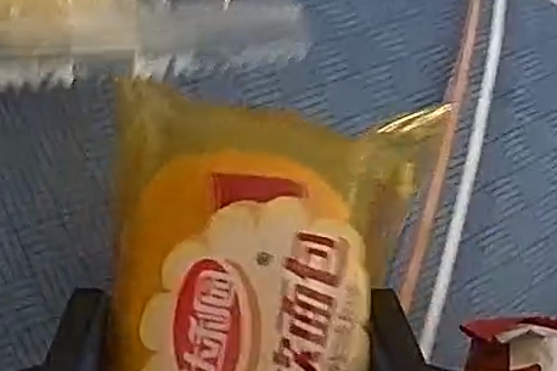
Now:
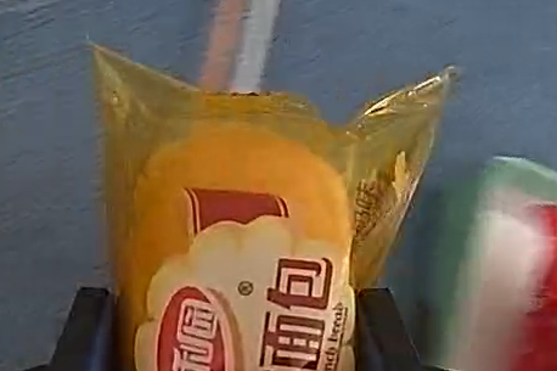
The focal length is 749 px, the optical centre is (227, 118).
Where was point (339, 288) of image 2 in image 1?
on the gripper
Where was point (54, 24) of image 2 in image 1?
hidden
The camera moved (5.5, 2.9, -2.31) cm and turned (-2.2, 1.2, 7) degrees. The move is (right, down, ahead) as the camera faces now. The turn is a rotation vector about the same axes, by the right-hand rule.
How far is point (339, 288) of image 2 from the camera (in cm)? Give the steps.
Same point in image 1: it moves with the camera, so can't triangulate
Estimated depth ≈ 10.9 cm
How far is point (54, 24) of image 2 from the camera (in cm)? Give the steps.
Same point in image 1: hidden, so can't triangulate
Estimated depth ≈ 21.2 cm
